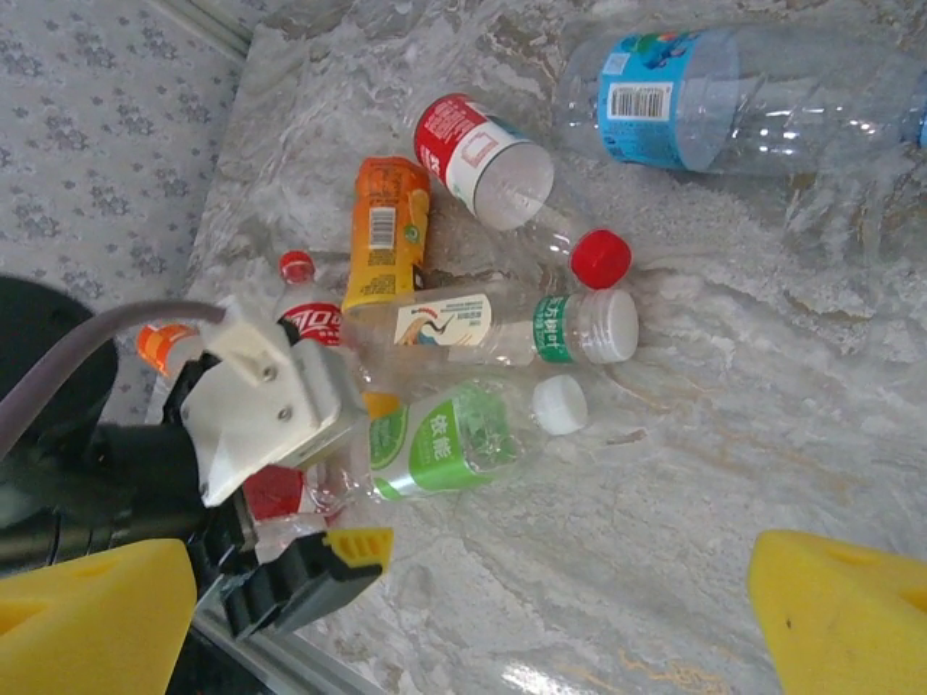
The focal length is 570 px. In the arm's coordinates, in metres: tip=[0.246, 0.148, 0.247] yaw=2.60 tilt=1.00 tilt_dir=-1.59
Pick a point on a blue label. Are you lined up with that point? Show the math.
Blue label: at (645, 68)
Where the gripper would land if lowered straight down: (775, 561)
Error right in the image ≈ 0.002 m
Error up in the image ≈ 0.241 m
Image right, in the arm's axes = (cos(yaw), sin(yaw)) = (cos(2.60), sin(2.60)) = (-0.857, 0.516)
Image up, in the arm's axes = (-sin(yaw), cos(yaw)) = (-0.516, -0.857)
Move = error right × image right + error up × image up = 0.002 × (-0.857, 0.516) + 0.241 × (-0.516, -0.857) = (-0.126, -0.206) m
Target = tip + move = (0.246, 0.148) + (-0.126, -0.206) = (0.120, -0.058) m
Distance to move = √((-0.126)² + (-0.206)²) = 0.241 m
Lined up (within 0.02 m)? 0.241 ≥ 0.02, so no
